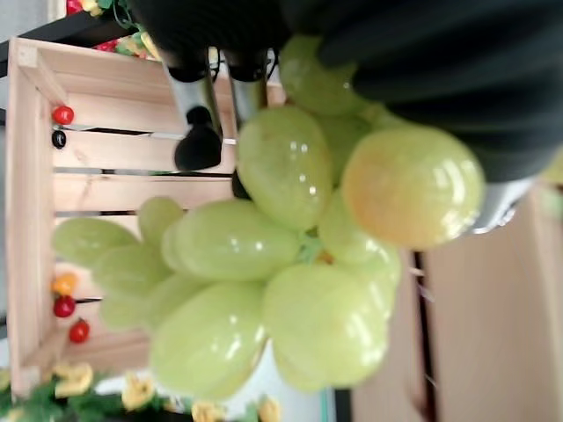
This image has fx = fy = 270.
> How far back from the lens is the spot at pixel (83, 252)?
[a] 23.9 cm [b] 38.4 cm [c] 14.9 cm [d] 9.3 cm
d
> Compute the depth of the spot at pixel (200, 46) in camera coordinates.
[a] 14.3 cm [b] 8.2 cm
b
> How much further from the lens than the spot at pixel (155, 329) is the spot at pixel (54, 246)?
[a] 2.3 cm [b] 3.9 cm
a
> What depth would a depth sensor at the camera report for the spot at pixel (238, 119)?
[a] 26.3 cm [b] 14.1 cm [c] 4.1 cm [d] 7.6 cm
b
